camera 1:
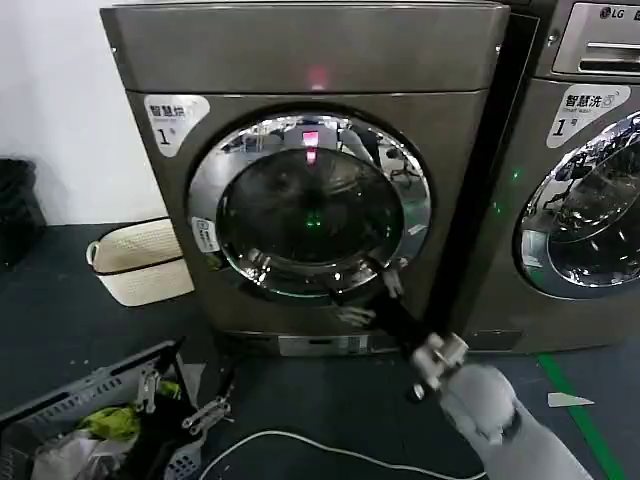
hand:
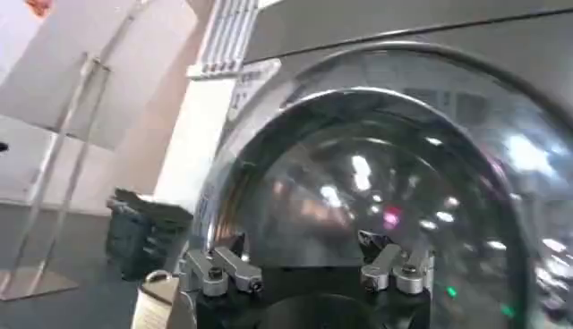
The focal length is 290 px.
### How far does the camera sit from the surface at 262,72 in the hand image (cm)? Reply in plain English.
The surface at 262,72 in the hand image lies at roughly 48 cm from the camera.

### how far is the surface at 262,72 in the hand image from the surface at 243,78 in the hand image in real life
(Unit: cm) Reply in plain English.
The vector from the surface at 243,78 in the hand image to the surface at 262,72 in the hand image has a length of 5 cm.

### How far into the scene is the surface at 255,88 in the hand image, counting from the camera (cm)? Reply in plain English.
The picture puts the surface at 255,88 in the hand image at a depth of 48 cm.

